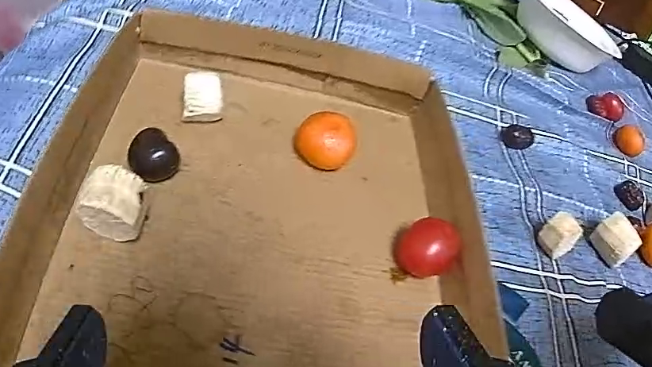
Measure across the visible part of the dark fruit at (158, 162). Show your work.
Real span ≈ 2.8 cm
Edges: (134, 137), (172, 176)
Span in the image = √((172 − 134)² + (176 − 137)²) = 54 px
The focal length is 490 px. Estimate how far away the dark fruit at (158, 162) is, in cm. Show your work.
Depth = focal length × real span / span in the image = 490 × 2.8 / 54 = 25.4 cm
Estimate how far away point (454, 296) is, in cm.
22.7
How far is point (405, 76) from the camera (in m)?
0.313
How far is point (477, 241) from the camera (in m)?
0.225
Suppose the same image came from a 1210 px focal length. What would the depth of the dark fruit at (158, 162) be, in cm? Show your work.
Depth = focal length × real span / span in the image = 1210 × 2.8 / 54 = 62.7 cm
